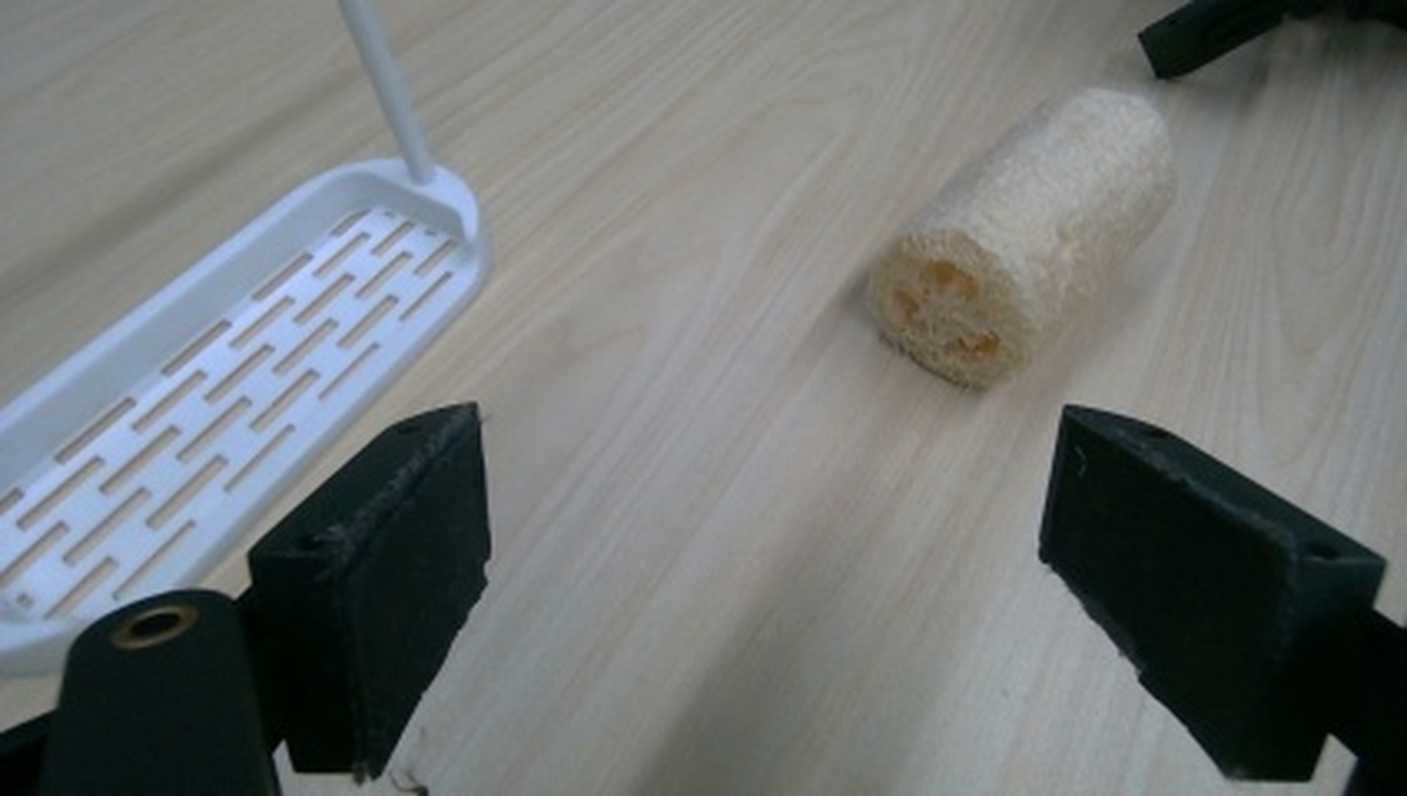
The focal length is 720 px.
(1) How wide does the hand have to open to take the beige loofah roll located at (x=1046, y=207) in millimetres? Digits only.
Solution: 44
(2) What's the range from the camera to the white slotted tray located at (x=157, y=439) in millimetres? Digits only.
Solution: 189
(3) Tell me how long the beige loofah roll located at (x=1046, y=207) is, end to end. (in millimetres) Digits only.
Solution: 93
